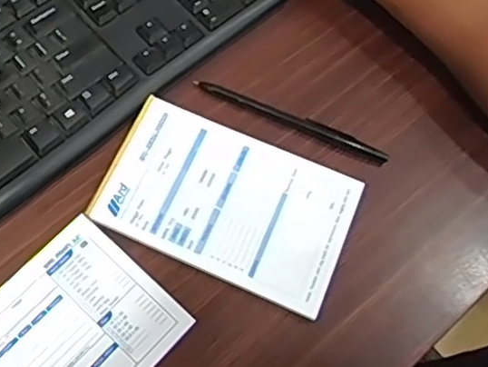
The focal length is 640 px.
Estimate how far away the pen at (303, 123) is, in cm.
47.4
